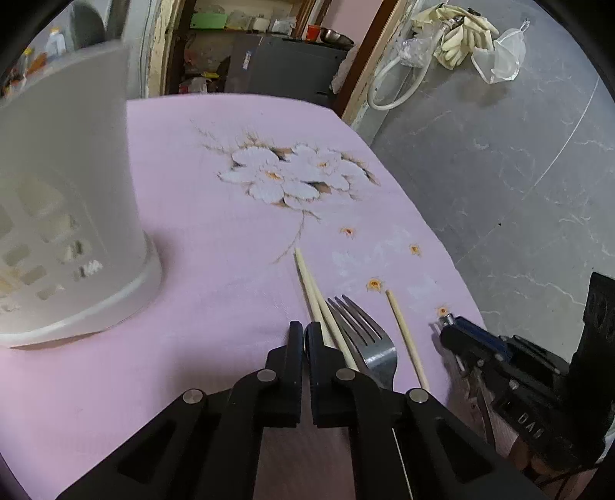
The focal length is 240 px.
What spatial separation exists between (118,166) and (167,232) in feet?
0.29

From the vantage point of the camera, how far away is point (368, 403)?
0.06 m

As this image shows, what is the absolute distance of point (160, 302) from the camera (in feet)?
0.39

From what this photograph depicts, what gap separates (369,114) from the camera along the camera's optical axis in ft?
2.44

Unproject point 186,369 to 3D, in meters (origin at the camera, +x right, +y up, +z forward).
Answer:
(-0.061, -0.052, 0.103)

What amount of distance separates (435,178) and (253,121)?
24.47 inches

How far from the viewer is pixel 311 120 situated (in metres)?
0.32

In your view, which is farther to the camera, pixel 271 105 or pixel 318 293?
pixel 271 105

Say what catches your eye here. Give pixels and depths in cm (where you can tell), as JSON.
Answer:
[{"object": "steel fork", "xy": [365, 335], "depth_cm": 13.2}, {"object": "pink tablecloth", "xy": [215, 239], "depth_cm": 15.5}, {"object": "single chopstick", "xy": [406, 339], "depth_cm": 15.1}, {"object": "white perforated utensil holder", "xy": [65, 215]}]

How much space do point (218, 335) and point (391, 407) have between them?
0.306ft

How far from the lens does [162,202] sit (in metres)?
0.16

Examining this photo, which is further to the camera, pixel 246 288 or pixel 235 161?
pixel 235 161

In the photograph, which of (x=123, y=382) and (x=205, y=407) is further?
(x=123, y=382)

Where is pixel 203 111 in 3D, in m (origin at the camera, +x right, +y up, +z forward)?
(-0.140, 0.219, 0.256)

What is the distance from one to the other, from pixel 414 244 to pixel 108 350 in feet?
0.86

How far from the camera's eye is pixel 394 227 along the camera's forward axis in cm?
22.3

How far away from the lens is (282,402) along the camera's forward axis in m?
0.07

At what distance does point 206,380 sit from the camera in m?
0.10
